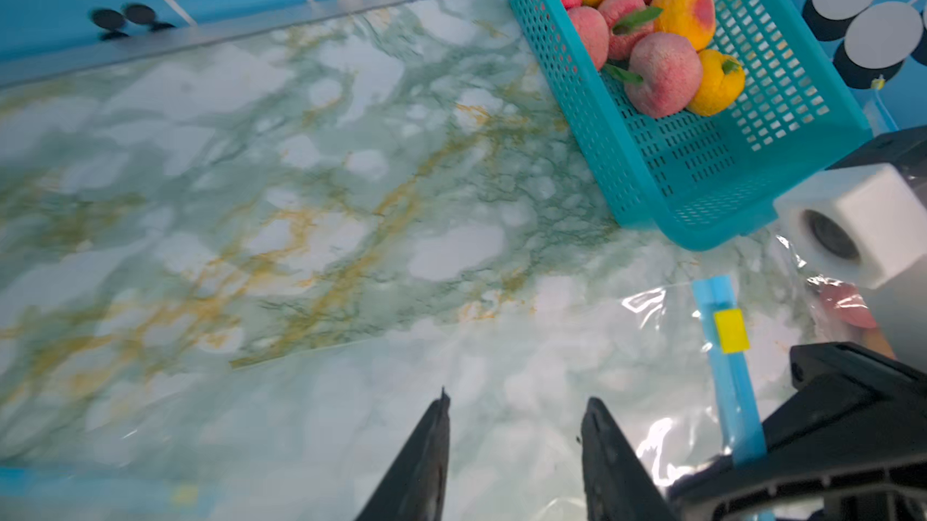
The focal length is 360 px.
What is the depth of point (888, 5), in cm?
47.2
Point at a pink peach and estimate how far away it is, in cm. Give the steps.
Pixel: (665, 60)
Edges: (628, 68), (700, 83)
Span in pixels = √((700 − 628)² + (83 − 68)²) = 74 px
Real span ≈ 7.0 cm
Distance from the camera = focal length × real span / span in pixels = 360 × 7.0 / 74 = 34.1 cm
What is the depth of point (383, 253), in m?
0.306
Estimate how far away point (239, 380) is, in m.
0.257
